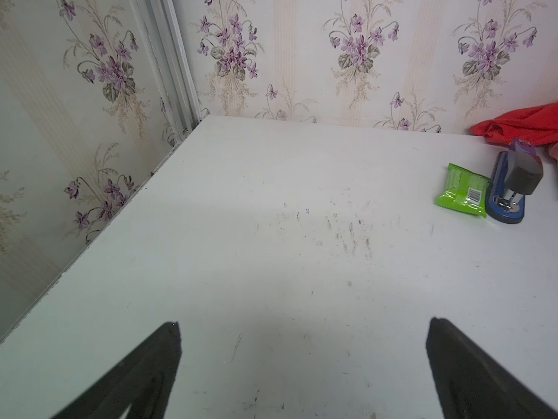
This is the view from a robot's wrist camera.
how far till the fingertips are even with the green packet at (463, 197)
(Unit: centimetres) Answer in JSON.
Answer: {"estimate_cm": 20.8}
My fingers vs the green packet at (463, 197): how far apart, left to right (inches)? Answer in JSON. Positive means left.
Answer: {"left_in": -7.6}
